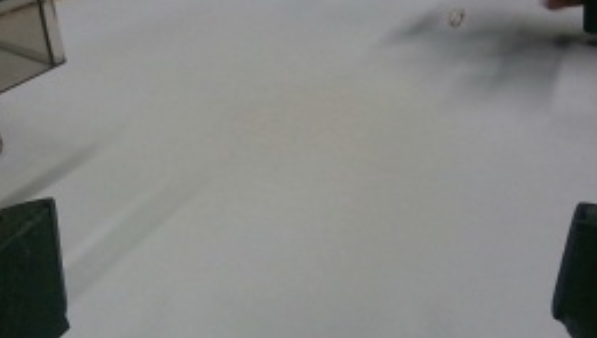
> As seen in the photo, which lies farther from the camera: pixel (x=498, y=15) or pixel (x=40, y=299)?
My answer is pixel (x=498, y=15).
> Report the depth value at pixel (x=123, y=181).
Close to 25.4cm.
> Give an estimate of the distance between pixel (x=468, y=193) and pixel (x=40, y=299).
approx 22.0cm
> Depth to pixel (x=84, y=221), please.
Pixel (x=84, y=221) sits about 22.7cm away.
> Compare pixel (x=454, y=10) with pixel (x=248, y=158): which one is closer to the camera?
Pixel (x=248, y=158) is in front.
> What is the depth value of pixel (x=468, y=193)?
Roughly 25.6cm.
